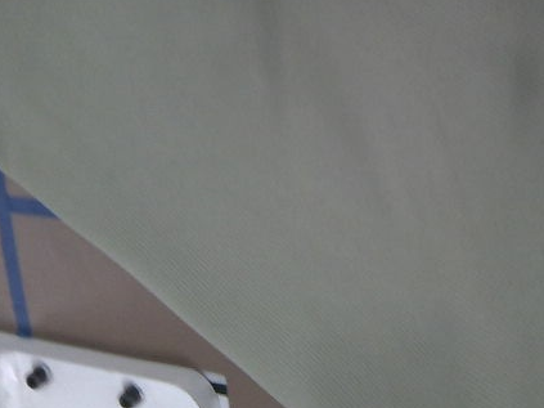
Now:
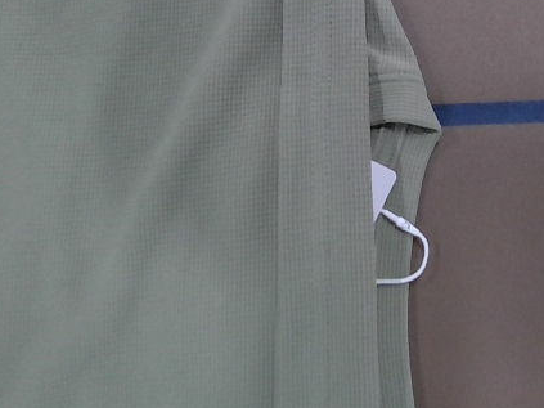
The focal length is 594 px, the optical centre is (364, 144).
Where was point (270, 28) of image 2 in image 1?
out of view
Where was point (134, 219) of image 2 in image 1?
out of view
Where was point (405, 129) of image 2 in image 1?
out of view
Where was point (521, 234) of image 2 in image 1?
out of view
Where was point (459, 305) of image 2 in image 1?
out of view
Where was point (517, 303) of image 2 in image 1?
out of view
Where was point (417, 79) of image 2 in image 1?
out of view
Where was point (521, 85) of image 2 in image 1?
out of view
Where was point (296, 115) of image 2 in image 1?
out of view
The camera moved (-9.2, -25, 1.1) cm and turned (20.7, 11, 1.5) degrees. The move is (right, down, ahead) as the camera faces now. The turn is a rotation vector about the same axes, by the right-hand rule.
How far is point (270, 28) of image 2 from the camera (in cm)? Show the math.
Match in image 1: out of view, so can't triangulate
Depth by eye ≈ 27.1 cm
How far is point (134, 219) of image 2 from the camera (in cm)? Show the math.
Match in image 1: out of view, so can't triangulate
Depth by eye ≈ 26.4 cm
